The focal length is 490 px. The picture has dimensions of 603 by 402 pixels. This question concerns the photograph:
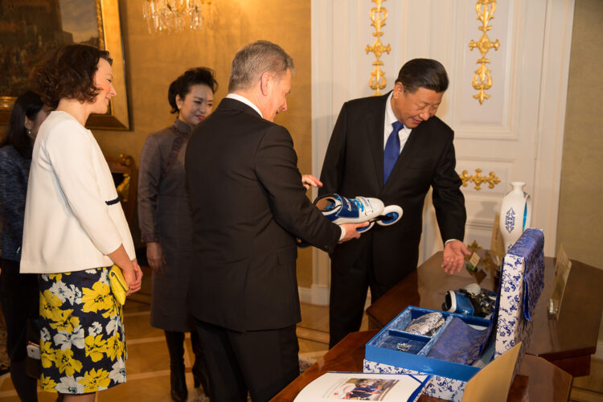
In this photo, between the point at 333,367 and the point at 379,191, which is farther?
the point at 379,191

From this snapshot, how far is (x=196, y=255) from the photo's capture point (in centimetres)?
174

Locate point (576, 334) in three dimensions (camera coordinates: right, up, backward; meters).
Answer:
(0.94, -0.46, -1.68)

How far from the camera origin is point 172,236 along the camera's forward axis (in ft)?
8.75

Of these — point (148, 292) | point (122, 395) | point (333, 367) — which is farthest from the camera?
point (148, 292)

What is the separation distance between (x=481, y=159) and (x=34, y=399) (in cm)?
305

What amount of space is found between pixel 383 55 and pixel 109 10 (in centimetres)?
272

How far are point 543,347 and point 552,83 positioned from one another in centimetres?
206

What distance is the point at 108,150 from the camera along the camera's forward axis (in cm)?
502

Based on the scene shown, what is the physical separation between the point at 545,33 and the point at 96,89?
263cm

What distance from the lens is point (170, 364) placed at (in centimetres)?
314

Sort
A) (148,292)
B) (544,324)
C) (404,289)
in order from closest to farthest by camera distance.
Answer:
(544,324) → (404,289) → (148,292)

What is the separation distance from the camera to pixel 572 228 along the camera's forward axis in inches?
126

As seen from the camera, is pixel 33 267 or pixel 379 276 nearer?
pixel 33 267

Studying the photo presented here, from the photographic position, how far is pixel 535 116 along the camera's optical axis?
3156mm

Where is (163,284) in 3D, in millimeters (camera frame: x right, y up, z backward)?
(-757, -457, -2709)

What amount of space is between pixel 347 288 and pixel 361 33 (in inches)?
81.5

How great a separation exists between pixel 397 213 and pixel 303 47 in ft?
7.34

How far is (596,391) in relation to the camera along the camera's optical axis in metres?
2.78

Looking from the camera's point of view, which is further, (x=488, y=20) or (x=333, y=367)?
(x=488, y=20)

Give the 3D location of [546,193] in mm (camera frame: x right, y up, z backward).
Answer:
(1583, 49, -3189)

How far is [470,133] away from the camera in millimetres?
3373

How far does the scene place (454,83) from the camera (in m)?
3.37
